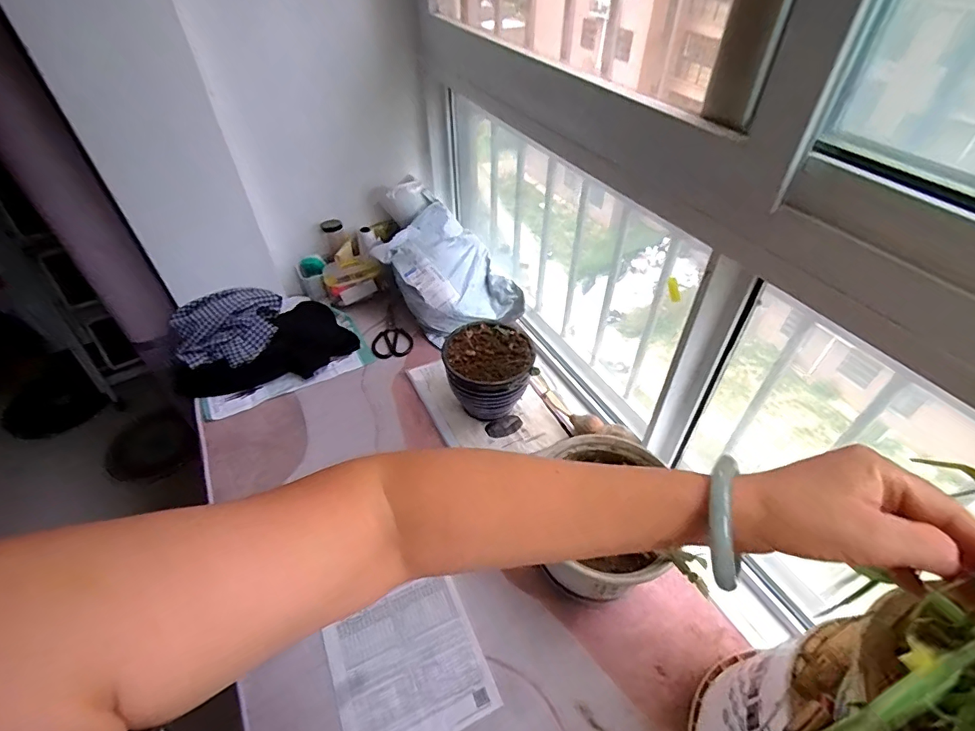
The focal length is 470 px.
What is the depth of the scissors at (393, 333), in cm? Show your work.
Edge pixels: (390, 305), (390, 358)
True size across the line of sight ≈ 13.6 cm
Size in pixels = 358 - 305 = 53 px
Distance = focal length · true size / size in pixels = 470 · 13.6 / 53 = 120.6 cm
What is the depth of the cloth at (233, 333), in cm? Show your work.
Edge pixels: (170, 328), (276, 328)
True size across the line of sight ≈ 24.9 cm
Size in pixels = 276 - 170 = 106 px
Distance = focal length · true size / size in pixels = 470 · 24.9 / 106 = 110.4 cm
